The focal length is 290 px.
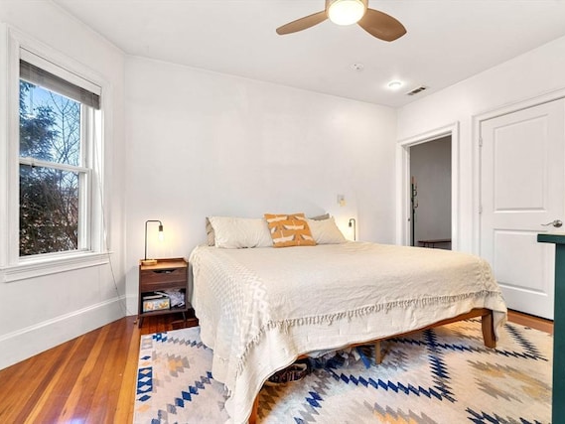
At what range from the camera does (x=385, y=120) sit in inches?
171

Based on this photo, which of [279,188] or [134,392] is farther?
[279,188]

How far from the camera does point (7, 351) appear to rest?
1.94 metres

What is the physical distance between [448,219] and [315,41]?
4437 mm

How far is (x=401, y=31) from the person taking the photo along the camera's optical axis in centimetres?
196

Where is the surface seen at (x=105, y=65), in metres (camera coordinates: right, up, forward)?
(-1.64, 1.37, 2.75)

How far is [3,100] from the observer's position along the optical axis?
195cm

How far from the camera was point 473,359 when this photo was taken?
191 centimetres

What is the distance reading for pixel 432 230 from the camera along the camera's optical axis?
5.43 meters

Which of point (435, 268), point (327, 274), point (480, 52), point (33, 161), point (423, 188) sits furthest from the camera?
point (423, 188)

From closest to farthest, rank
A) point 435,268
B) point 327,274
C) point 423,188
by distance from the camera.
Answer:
point 327,274, point 435,268, point 423,188

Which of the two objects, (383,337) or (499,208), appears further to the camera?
(499,208)

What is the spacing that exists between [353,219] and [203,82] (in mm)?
2597

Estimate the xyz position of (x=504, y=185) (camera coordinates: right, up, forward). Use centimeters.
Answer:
(240, 29, 304)

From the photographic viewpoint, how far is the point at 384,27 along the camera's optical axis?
1956mm

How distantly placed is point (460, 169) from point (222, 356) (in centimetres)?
343

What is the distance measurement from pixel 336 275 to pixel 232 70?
273cm

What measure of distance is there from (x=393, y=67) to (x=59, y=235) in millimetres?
3625

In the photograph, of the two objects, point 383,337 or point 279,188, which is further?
point 279,188

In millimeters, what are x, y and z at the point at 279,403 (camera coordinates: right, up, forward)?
(-14, -999, 1509)

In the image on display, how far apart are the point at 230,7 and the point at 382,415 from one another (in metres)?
2.86

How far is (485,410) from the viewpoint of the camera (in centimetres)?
142

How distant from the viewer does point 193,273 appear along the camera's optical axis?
9.22 ft
